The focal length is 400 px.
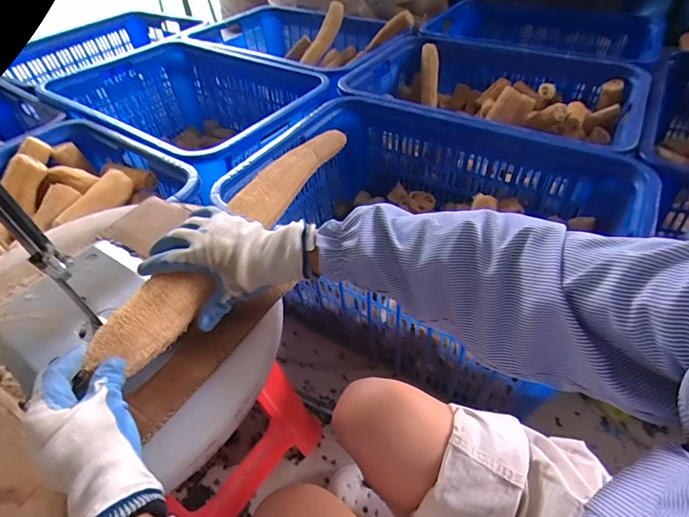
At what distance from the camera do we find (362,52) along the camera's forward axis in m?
1.867

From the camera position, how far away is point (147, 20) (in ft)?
6.781

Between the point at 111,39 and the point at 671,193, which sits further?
the point at 111,39

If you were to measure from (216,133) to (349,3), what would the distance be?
1.422m

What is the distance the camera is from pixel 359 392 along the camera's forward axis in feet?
1.516

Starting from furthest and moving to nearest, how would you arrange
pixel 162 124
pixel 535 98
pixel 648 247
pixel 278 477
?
pixel 162 124 > pixel 535 98 > pixel 278 477 > pixel 648 247

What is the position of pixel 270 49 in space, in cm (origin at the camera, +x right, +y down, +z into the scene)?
(-40.0, -112.4, 214.0)

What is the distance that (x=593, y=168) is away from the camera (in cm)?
92.3

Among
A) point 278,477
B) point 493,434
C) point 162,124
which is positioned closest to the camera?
point 493,434

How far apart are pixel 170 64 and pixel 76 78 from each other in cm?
40.2

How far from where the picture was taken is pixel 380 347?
0.912 metres

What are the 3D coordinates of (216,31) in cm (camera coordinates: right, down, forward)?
(-58.7, -104.3, 182.6)

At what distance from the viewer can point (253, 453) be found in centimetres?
71.8

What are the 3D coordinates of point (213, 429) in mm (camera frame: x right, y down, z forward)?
(-136, 179, 416)

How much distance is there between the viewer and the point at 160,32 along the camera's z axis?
210.3 cm

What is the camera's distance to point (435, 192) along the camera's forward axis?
117.2 cm

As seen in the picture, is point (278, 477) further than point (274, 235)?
Yes

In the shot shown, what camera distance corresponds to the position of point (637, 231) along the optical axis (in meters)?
0.776

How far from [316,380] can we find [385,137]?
2.425 ft

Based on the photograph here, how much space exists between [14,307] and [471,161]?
3.434 feet

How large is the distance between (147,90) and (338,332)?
54.24 inches

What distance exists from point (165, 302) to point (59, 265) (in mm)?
109

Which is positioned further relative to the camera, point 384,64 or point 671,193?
point 384,64
